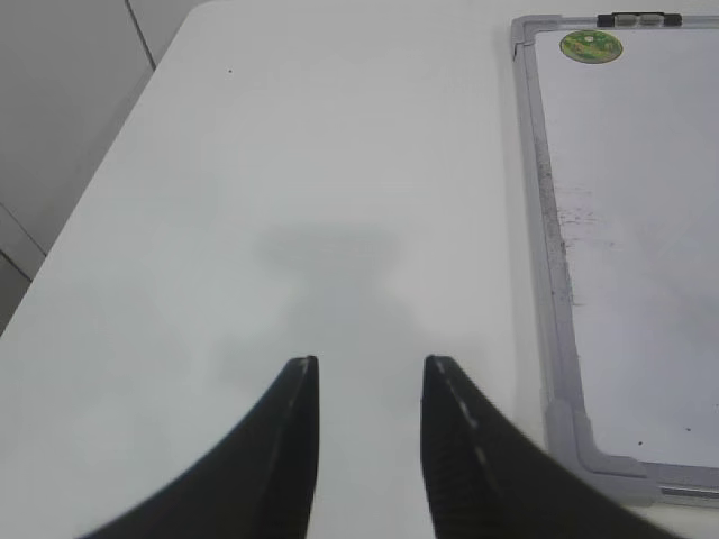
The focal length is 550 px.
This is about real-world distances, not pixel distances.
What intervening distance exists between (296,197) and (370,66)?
0.181 metres

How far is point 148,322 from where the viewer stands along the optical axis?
0.374 metres

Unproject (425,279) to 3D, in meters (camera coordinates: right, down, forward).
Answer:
(0.045, 0.019, 0.378)

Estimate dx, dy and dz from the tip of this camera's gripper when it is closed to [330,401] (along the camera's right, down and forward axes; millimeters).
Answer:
(-20, 54, 208)

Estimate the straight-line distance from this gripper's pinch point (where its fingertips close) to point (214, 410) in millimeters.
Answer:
237

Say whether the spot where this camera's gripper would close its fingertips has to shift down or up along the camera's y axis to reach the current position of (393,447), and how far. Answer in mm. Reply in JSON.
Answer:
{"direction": "down", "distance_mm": 74}

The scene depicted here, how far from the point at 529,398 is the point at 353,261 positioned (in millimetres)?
148

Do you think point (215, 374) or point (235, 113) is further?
point (235, 113)

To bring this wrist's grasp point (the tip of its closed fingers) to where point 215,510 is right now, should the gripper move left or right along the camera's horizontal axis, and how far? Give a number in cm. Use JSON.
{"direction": "left", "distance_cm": 2.0}

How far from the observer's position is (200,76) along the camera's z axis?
1.815 feet

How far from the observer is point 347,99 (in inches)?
20.12

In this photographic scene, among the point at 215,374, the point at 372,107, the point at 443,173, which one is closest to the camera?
the point at 215,374

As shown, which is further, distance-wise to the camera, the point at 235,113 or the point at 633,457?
the point at 235,113

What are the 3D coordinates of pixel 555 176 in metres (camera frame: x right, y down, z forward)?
(0.148, -0.056, 0.419)

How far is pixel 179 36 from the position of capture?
604 millimetres

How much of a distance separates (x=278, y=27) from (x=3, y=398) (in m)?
0.437

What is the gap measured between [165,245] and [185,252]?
19mm

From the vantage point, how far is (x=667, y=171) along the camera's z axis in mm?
413

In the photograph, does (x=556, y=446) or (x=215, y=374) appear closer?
(x=556, y=446)

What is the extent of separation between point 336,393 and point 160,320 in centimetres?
13.4

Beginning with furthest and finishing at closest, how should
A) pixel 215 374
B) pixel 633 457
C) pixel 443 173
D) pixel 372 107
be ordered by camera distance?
pixel 372 107 > pixel 443 173 > pixel 215 374 > pixel 633 457

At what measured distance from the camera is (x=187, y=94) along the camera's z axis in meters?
0.536

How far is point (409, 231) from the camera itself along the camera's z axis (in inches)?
15.94

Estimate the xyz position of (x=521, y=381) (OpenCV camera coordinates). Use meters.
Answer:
(0.095, 0.077, 0.326)

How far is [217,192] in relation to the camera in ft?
1.469

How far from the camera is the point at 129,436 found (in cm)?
32.6

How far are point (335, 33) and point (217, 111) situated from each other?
0.160 meters
